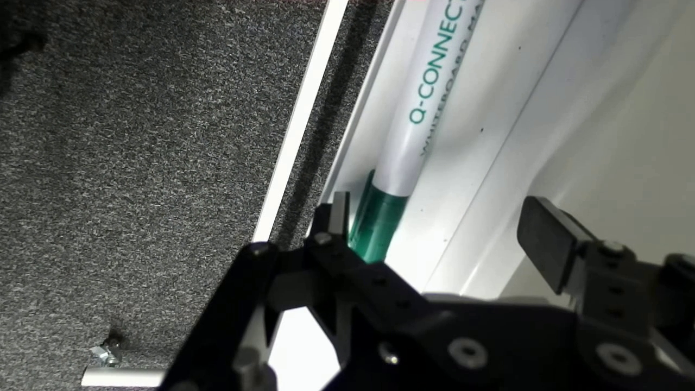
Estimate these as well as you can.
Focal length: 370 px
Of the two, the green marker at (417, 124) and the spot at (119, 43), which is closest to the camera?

It's the green marker at (417, 124).

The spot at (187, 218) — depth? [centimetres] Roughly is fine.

I'd estimate 86 centimetres.

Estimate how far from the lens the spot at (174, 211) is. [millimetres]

That's 844 millimetres.

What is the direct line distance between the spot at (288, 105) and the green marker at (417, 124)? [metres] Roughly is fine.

Around 0.69 metres, point to point.

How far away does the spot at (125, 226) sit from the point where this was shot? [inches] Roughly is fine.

Its depth is about 33 inches.

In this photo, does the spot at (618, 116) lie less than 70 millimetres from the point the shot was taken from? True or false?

False

